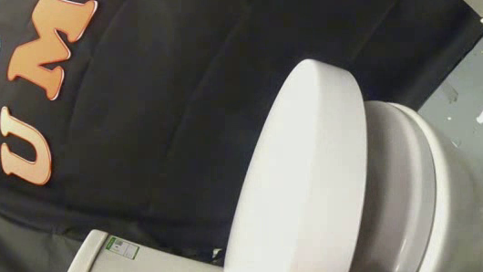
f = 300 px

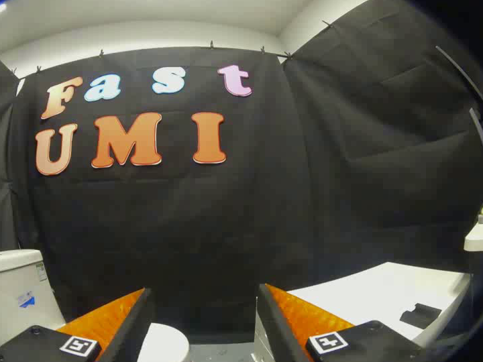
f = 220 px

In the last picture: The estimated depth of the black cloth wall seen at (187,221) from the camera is 108.5 cm.
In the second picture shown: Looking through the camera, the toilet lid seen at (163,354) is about 40.1 cm away.
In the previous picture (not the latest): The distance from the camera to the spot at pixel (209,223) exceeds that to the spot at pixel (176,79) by 31.2 cm.
